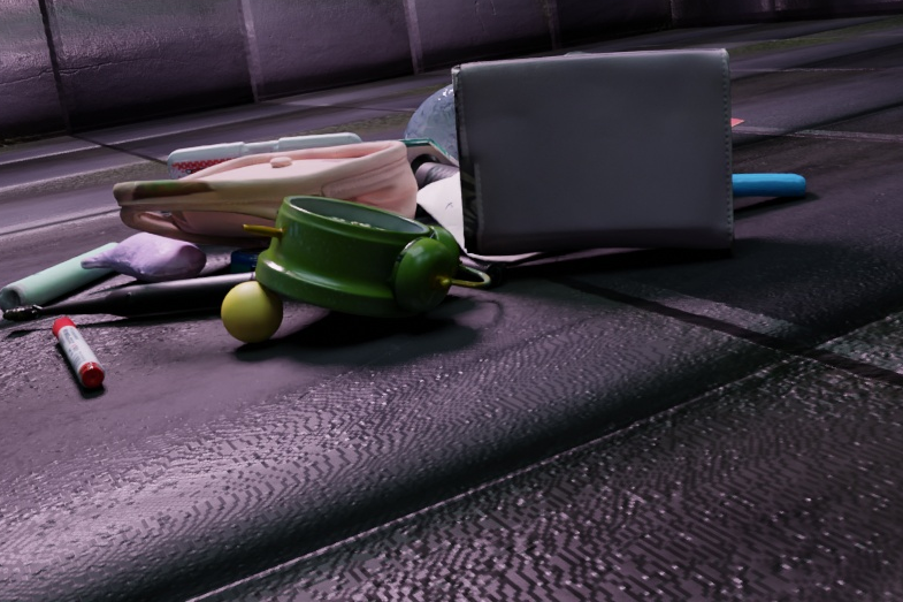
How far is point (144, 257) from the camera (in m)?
0.891
